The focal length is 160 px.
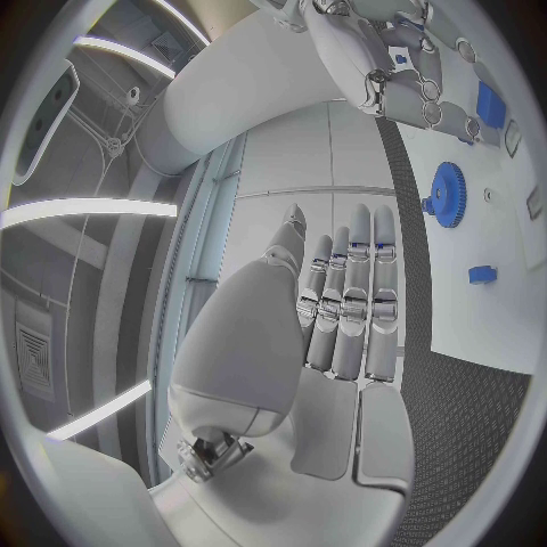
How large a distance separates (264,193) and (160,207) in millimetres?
1195

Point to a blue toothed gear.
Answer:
[445, 187]

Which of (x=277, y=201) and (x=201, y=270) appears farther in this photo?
(x=201, y=270)

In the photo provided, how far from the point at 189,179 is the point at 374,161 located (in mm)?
2113

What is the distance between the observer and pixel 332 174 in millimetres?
1054

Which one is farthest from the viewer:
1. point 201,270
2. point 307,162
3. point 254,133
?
point 201,270

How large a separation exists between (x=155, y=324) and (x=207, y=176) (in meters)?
1.730

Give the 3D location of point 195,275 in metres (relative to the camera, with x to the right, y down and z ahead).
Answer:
(-1.056, -0.019, 1.872)

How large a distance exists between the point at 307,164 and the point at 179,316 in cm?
200.3

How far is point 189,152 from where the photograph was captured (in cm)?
150.0

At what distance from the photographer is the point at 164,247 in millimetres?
1593

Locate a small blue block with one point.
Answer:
(482,272)

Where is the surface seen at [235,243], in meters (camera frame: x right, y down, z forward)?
(-0.346, -0.228, 1.272)

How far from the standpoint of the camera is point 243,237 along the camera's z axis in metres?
1.252

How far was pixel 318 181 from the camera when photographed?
3.571 feet

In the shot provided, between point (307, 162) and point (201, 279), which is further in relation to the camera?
point (201, 279)

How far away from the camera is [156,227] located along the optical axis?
5.573ft

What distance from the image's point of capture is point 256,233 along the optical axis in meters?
1.211

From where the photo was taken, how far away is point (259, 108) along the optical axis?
1.133 m
